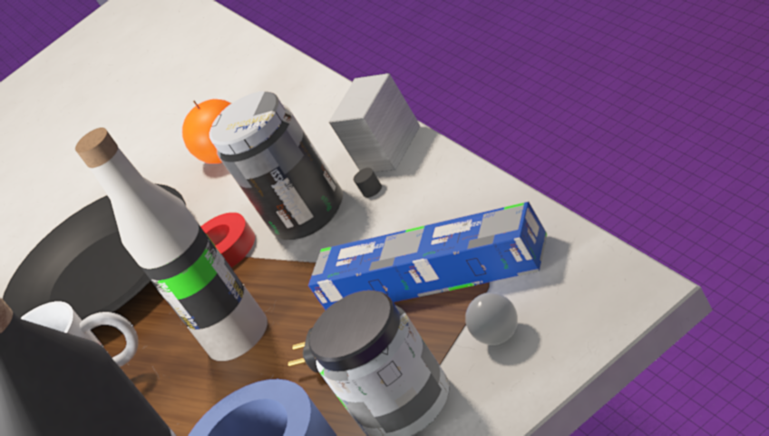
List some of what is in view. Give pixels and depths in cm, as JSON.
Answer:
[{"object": "box", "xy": [434, 256], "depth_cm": 128.2}]

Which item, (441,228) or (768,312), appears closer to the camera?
(441,228)

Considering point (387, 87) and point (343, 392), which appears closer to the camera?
point (343, 392)

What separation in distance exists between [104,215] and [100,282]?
101mm

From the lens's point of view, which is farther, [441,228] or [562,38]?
[562,38]

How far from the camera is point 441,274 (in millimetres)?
1293

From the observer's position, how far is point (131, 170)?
129.0cm

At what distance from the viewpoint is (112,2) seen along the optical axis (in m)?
2.105

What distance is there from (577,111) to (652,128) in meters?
0.180

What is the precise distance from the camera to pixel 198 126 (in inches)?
63.20

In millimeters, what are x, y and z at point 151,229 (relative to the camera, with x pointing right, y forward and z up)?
(-188, 1300, -9)

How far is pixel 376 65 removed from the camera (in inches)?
127.31

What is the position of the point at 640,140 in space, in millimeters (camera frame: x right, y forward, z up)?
(420, 2628, 127)

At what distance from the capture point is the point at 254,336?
4.514ft

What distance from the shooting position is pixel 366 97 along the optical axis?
1.465m

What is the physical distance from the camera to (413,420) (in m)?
1.180

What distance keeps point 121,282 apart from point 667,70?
4.693ft

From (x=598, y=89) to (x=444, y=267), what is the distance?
156.5 centimetres
